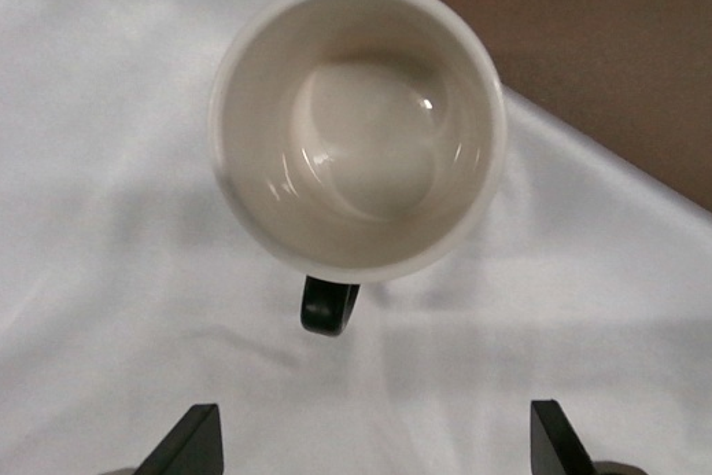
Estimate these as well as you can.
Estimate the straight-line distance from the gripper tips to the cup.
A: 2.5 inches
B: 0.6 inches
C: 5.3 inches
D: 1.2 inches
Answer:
C
